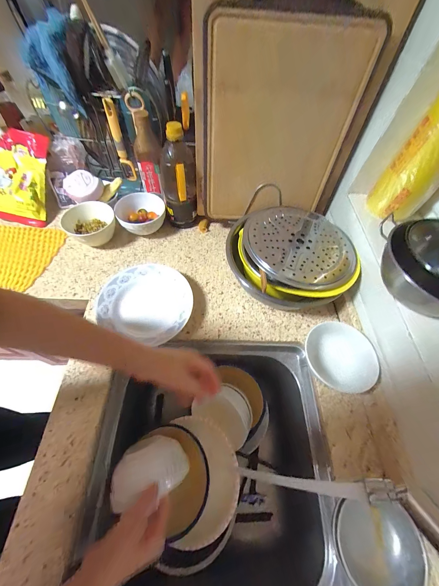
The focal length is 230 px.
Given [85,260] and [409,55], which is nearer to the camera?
[409,55]

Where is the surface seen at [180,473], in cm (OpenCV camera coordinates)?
(-6.6, 31.0, 38.7)

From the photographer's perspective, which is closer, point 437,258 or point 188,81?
point 437,258

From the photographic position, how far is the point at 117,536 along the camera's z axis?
12.03 inches

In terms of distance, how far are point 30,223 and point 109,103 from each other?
390 mm

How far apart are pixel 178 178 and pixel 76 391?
50.4 centimetres

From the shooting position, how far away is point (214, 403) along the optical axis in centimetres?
51.7

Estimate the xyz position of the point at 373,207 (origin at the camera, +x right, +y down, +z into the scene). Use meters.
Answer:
(0.346, -0.192, 0.506)

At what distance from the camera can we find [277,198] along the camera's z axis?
1.891 feet

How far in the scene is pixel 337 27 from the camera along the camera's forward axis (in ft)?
1.197

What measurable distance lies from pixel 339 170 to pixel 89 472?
796 millimetres

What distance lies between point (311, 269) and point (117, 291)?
0.426 m

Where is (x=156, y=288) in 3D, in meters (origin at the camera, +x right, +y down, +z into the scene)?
(-0.148, -0.012, 0.529)

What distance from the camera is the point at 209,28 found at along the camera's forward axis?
13.97 inches

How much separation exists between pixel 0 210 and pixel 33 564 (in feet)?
2.473

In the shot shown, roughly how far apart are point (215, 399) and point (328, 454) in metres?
0.239

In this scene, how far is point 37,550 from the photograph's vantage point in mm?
320

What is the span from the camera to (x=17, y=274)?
554mm

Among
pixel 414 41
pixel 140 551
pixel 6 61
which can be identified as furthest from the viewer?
pixel 6 61

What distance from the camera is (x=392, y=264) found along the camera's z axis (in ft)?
1.268

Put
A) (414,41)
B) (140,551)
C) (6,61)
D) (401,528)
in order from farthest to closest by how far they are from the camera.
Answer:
(6,61) → (414,41) → (401,528) → (140,551)

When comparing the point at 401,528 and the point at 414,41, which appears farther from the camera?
the point at 414,41

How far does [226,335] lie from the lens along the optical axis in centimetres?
50.0
